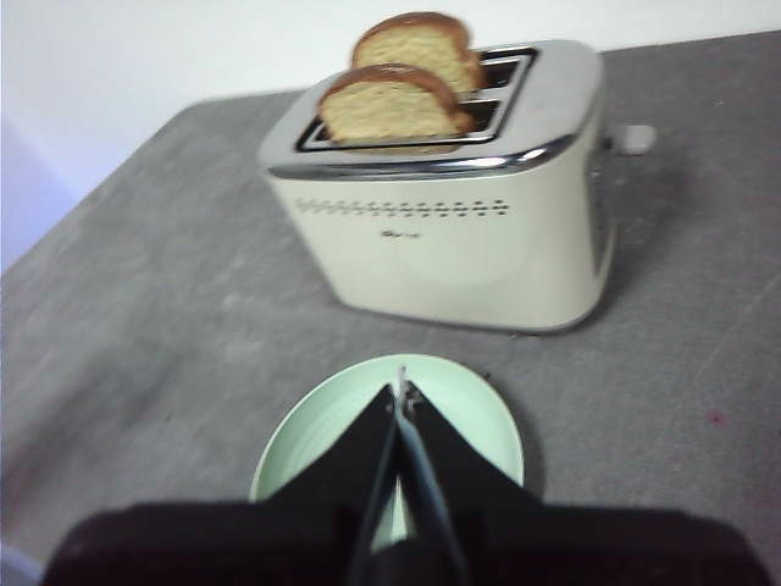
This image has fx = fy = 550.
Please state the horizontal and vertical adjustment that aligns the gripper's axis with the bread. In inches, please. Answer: left 0.2, then up 2.1
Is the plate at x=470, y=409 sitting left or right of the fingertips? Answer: right
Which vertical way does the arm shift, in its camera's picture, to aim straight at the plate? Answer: down
